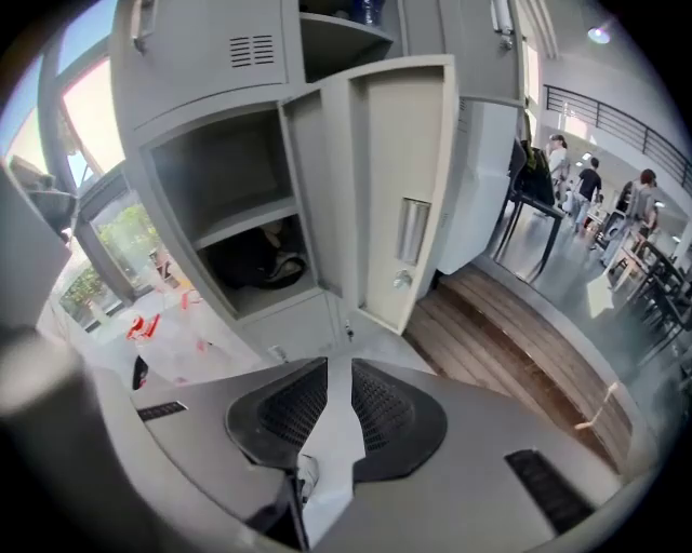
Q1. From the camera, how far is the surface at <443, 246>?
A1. 70.7 centimeters

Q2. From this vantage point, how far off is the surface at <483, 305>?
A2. 72.1 centimeters

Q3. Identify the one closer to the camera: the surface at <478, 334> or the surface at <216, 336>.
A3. The surface at <216, 336>

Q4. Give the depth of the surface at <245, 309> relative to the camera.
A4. 40.1 centimeters

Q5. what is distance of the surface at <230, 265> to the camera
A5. 40.8 centimeters

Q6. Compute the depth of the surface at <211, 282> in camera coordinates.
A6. 31.1 centimeters

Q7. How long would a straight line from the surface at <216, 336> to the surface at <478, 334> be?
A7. 124.4 centimeters

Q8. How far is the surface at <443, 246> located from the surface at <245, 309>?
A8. 83.8 centimeters

